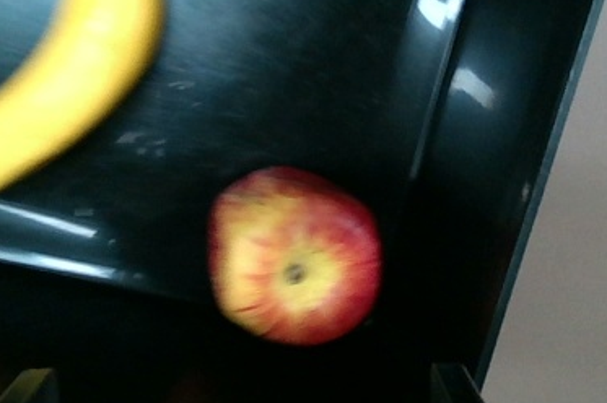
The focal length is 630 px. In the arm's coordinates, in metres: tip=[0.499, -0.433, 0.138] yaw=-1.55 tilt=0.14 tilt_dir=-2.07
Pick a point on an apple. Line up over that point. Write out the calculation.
Apple: pixel (295, 244)
Going straight down, the gripper lands at: (235, 270)
Gap right in the image ≈ 0.023 m
Gap up in the image ≈ 0.010 m
Image right, in the arm's axes = (cos(yaw), sin(yaw)) = (cos(-1.55), sin(-1.55)) = (0.021, -1.000)
Image up, in the arm's axes = (-sin(yaw), cos(yaw)) = (1.000, 0.021)
Move = gap right * image right + gap up * image up = 0.023 * (0.021, -1.000) + 0.010 * (1.000, 0.021) = (0.010, -0.023) m
New position = tip + move = (0.499, -0.433) + (0.010, -0.023) = (0.509, -0.456) m
Distance to move = sqrt(0.010^2 + (-0.023)^2) = 0.025 m
Lined up before moving (within 0.02 m)? 0.025 >= 0.02, so no
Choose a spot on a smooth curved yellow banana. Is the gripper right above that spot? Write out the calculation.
Smooth curved yellow banana: pixel (96, 49)
Going straight down, the gripper lands at: (235, 270)
Gap right in the image ≈ -0.051 m
Gap up in the image ≈ 0.085 m
Image right, in the arm's axes = (cos(yaw), sin(yaw)) = (cos(-1.55), sin(-1.55)) = (0.021, -1.000)
Image up, in the arm's axes = (-sin(yaw), cos(yaw)) = (1.000, 0.021)
Move = gap right * image right + gap up * image up = -0.051 * (0.021, -1.000) + 0.085 * (1.000, 0.021) = (0.084, 0.053) m
New position = tip + move = (0.499, -0.433) + (0.084, 0.053) = (0.583, -0.380) m
Distance to move = sqrt(0.084^2 + 0.053^2) = 0.099 m
Lined up (within 0.02 m)? 0.099 >= 0.02, so no
